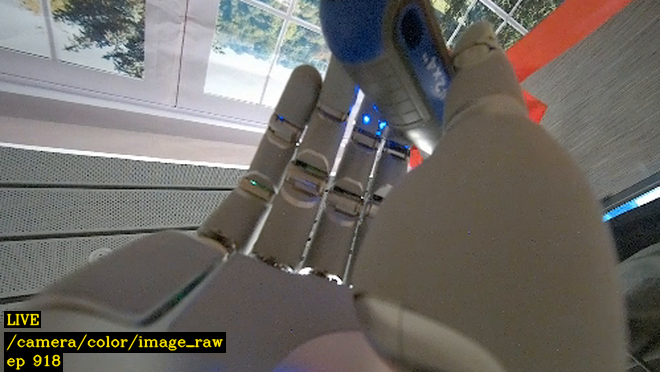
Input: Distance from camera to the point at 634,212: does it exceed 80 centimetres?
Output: Yep.
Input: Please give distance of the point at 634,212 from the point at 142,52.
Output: Approximately 195 centimetres.
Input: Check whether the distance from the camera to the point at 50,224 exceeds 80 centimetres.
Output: Yep.
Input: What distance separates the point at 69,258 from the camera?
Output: About 120 centimetres.
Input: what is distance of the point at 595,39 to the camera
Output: 146 centimetres.
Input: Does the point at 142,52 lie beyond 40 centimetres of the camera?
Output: Yep.
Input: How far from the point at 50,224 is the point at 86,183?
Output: Roughly 18 centimetres.
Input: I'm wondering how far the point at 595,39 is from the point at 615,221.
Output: They're about 90 centimetres apart.
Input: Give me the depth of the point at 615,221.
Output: Approximately 132 centimetres.
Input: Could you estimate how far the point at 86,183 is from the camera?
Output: 130 centimetres or so.
